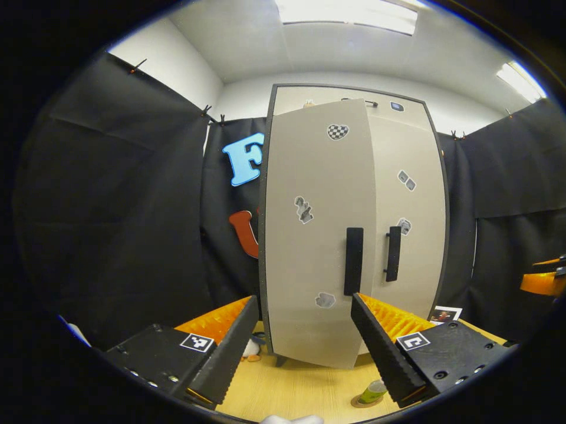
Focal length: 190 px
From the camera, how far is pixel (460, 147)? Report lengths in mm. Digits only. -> 792
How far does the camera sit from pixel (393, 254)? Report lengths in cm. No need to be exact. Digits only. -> 31
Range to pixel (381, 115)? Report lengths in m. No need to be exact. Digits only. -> 0.41
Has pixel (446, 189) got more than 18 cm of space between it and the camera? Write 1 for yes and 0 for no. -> 1
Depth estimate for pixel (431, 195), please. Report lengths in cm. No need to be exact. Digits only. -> 37
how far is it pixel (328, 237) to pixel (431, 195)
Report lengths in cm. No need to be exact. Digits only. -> 30
